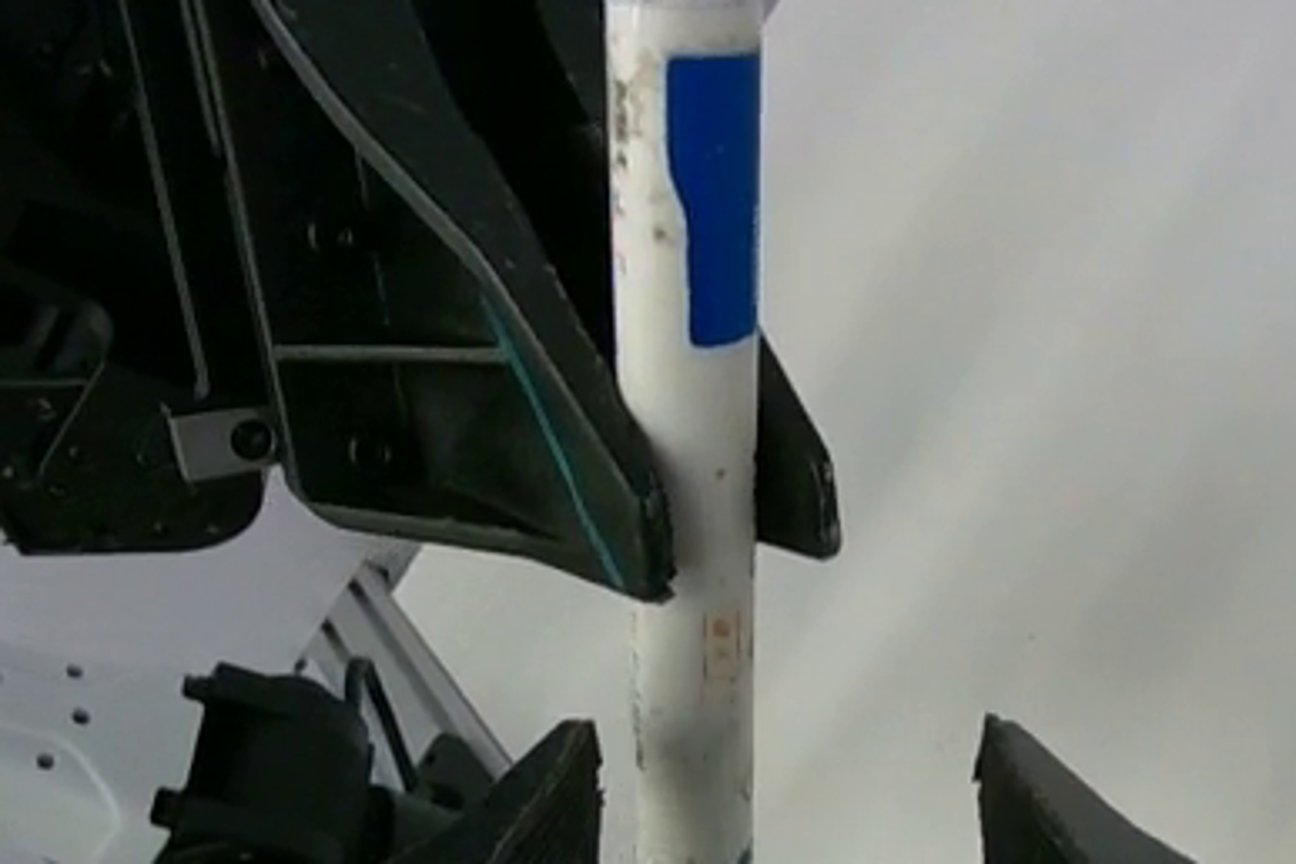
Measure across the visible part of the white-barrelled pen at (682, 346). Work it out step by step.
Actual size ≈ 1.4 cm
Edge pixels: (617, 346), (758, 346)
Size in the image = 758 − 617 = 141 px
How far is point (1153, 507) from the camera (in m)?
0.404
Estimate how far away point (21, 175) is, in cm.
23.7
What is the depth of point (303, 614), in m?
0.793
